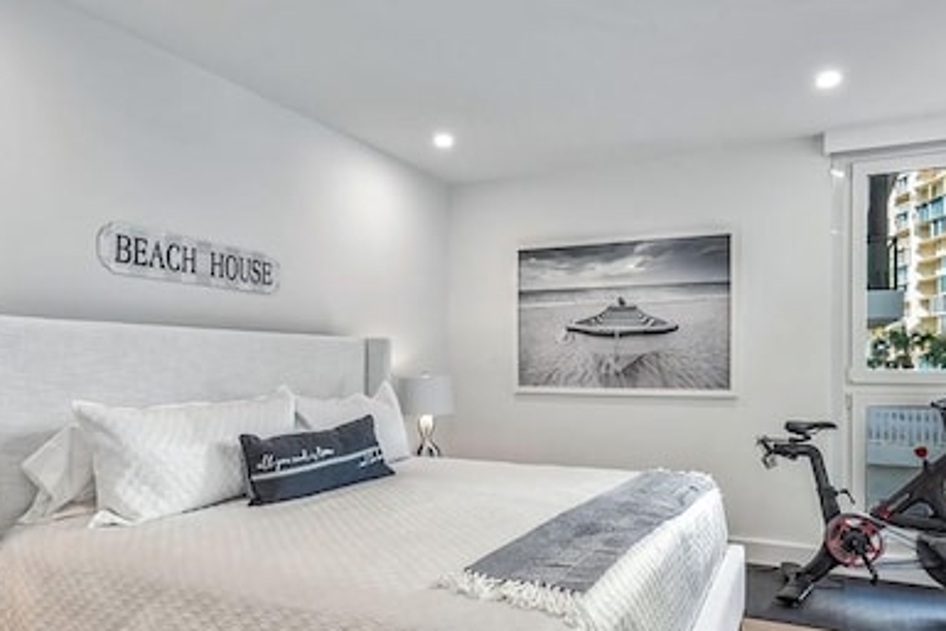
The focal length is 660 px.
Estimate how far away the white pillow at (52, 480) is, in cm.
218.2
